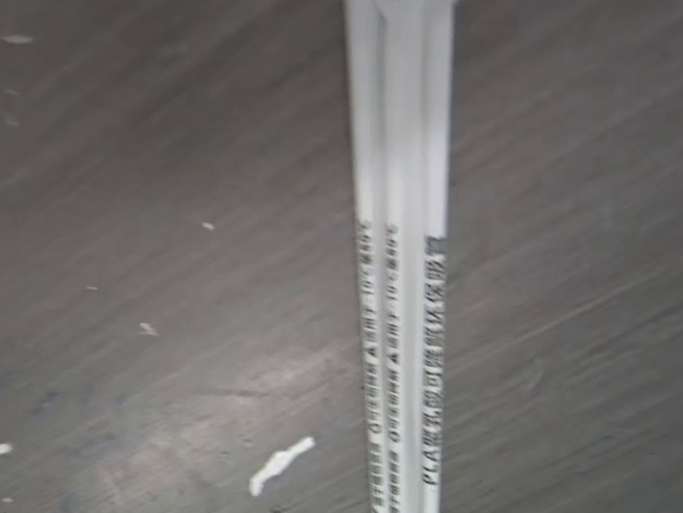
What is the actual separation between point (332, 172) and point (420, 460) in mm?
106

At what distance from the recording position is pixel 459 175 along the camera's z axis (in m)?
0.167

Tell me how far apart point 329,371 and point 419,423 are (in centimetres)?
3.7

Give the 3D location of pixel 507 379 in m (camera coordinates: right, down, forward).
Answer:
(0.057, 0.041, 0.189)

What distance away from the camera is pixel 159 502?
0.191 meters

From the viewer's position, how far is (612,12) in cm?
15.9

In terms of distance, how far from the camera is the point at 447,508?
0.662ft

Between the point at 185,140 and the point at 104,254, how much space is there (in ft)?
0.156

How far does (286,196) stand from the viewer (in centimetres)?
16.3

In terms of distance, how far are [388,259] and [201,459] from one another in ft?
0.338

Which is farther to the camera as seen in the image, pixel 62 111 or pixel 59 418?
pixel 59 418

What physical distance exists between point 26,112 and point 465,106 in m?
0.140

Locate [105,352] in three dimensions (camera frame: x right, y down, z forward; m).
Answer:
(-0.089, 0.033, 0.172)

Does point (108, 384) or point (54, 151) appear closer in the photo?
point (54, 151)

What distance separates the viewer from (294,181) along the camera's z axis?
0.533ft

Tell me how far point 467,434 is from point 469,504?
30 mm

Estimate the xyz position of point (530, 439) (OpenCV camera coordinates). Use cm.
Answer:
(6.8, 6.4, 19.6)

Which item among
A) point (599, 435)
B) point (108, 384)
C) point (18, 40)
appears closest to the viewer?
point (18, 40)

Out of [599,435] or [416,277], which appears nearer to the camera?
[416,277]

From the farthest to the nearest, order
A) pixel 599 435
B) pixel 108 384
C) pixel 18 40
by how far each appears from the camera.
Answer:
pixel 599 435
pixel 108 384
pixel 18 40

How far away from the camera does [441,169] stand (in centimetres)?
16.5

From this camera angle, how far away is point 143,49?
0.483 ft

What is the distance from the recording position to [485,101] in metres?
0.162
